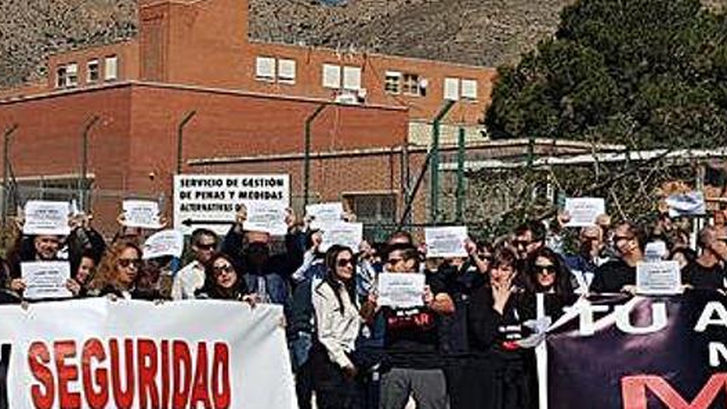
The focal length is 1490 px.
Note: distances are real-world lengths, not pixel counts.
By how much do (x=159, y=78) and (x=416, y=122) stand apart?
11283 mm

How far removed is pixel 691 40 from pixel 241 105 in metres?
15.3

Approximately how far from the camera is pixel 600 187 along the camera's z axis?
1762 cm

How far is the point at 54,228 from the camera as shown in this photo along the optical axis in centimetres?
1001

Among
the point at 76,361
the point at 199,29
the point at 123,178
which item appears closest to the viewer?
the point at 76,361

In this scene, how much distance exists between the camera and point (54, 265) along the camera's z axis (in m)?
8.85

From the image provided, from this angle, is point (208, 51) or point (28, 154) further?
point (208, 51)

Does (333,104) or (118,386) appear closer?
(118,386)

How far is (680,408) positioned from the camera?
9.64 metres

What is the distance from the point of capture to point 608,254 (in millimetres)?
12036

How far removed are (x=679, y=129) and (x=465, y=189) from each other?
22.5 ft

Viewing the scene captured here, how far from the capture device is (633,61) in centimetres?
5032

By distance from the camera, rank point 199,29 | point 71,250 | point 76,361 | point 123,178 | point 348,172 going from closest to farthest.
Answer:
point 76,361 < point 71,250 < point 348,172 < point 123,178 < point 199,29

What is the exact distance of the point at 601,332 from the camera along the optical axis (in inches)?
380

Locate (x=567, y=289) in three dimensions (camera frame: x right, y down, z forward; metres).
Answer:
(1.33, 0.56, 9.78)

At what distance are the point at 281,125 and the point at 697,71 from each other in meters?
14.1

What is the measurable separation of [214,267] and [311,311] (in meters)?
1.07

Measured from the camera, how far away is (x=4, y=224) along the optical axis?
24748 mm

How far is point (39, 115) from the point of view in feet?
166

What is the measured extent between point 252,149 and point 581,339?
40.7 m

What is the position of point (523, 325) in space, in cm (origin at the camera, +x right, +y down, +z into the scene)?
(103, 78, 964)

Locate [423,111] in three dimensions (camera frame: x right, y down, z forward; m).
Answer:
(3.04, -4.72, 75.55)

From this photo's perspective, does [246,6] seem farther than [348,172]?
Yes
